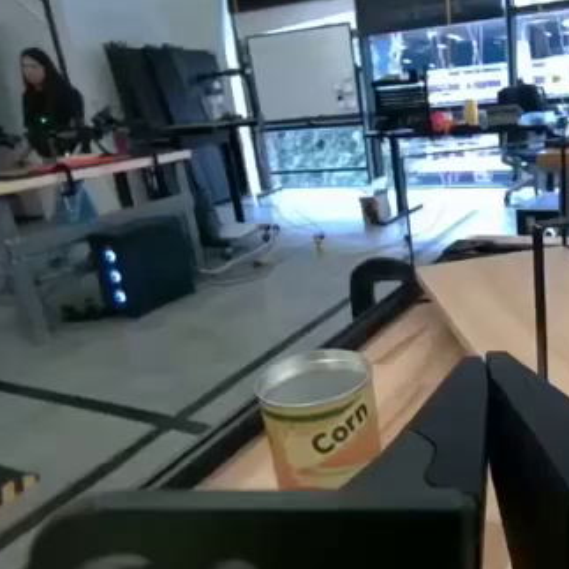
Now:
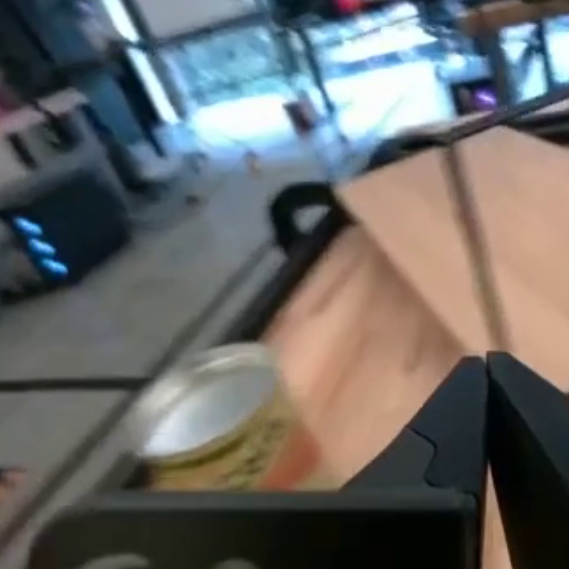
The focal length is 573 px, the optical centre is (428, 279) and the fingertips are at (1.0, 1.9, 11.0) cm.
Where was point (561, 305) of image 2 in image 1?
out of view
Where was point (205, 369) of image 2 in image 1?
[318, 362]
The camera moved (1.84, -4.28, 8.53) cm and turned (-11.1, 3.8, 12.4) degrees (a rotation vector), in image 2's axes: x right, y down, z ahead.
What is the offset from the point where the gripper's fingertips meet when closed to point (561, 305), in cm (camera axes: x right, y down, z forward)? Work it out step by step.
Match in image 1: out of view, so can't triangulate
Depth ≈ 32.4 cm
Right of the camera = (x - centre x) * depth / focal length = (561 - 428) * 32.4 / 573 = 7.5 cm
Down from the camera = (y - centre y) * depth / focal length = (305 - 279) * 32.4 / 573 = 1.5 cm
From the fingertips = (right, down, depth) - fingertips = (7.5, 1.5, 32.4) - (1.0, 1.9, 11.0) = (6.5, -0.4, 21.4) cm
Would closing now pinch that exact spot? no
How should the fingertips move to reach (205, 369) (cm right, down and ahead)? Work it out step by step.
Match in image 1: (318, 362)
Lens distortion: small
Corrected for the turn = (318, 362) rotated by (11.1, -3.8, -12.4) degrees = (289, 277)
Disparity in y = 277 - 369 = -92 px
Pixels from centre = 277 - 279 = -2 px
Depth = (focal length * move down - pixels from centre * move ahead) / disparity = (573 * (-4.28) - (-2) * 8.53) / (-92) = (-2452.44 - (-17.06)) / (-92) = -2435.38 / (-92) = 26.5 cm
Right of the camera = (x - centre x) * depth / focal length = (205 - 428) * 26.5 / 573 = -10.3 cm
Down from the camera = (y - centre y) * depth / focal length = (369 - 279) * 26.5 / 573 = 4.2 cm
From the fingertips = (right, down, depth) - fingertips = (-10.3, 4.2, 26.5) - (1.0, 1.9, 11.0) = (-11.3, 2.3, 15.5) cm
Would closing now pinch that exact spot? no
